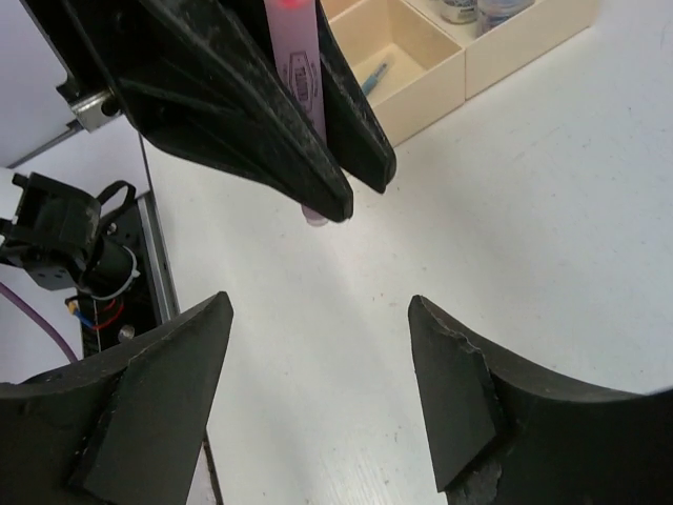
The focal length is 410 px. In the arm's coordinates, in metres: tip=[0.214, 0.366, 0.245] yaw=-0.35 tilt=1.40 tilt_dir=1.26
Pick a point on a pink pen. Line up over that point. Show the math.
Pink pen: at (292, 23)
Where the gripper would land: (400, 407)
Offset right in the picture ≈ 0.018 m, ignoring height (the point only appears left of the landing spot because of the viewpoint)
Offset up in the picture ≈ 0.032 m
Picture right, in the arm's axes = (cos(yaw), sin(yaw)) = (cos(-0.35), sin(-0.35)) = (0.939, -0.343)
Picture up, in the arm's axes = (-sin(yaw), cos(yaw)) = (0.343, 0.939)
Move = offset right · picture right + offset up · picture up = 0.018 · (0.939, -0.343) + 0.032 · (0.343, 0.939) = (0.028, 0.024) m
Target = tip + move = (0.214, 0.366) + (0.028, 0.024) = (0.242, 0.390) m
Length of the move = √(0.028² + 0.024²) = 0.037 m
Lined up to begin with (within 0.02 m)? 0.037 ≥ 0.02, so no
